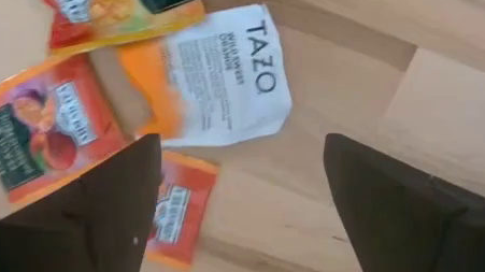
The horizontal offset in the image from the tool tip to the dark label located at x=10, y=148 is 4.8 inches to the left.
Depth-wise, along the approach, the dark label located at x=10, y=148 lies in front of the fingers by 2.8 inches.
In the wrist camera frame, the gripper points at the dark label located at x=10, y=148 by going down.
